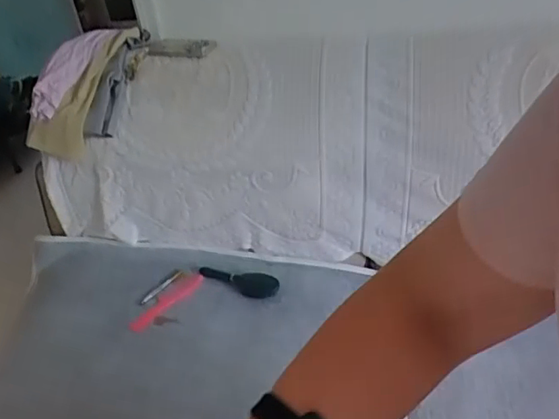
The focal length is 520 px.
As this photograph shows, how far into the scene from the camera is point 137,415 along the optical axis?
3.412ft

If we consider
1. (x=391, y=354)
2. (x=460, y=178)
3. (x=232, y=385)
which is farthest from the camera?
(x=460, y=178)

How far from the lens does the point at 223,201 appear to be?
1.236m

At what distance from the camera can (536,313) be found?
34.0 centimetres

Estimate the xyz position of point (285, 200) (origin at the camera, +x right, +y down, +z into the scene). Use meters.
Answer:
(0.015, -0.021, 1.228)

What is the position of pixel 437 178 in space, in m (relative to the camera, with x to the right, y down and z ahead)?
(0.365, -0.072, 1.202)

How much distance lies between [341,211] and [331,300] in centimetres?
21.8

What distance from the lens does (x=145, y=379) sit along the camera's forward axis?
106.7cm

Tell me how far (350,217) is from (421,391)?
0.896 meters

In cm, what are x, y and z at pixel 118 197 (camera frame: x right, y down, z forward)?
(-41.3, -3.1, 133.5)

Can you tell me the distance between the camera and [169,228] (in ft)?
4.498

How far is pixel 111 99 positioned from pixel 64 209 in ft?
1.133

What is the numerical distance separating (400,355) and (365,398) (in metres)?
0.044

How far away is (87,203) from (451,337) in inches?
46.32

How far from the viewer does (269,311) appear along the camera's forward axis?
124.4 centimetres

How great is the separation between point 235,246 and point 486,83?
0.711 metres

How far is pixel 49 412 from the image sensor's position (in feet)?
3.331

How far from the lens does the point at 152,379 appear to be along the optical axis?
1.069 m

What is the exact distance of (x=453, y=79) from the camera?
1173mm

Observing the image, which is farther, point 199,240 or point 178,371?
point 199,240

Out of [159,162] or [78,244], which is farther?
[78,244]

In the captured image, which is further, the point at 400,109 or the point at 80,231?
the point at 80,231

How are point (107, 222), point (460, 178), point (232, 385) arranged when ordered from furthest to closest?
point (107, 222), point (460, 178), point (232, 385)
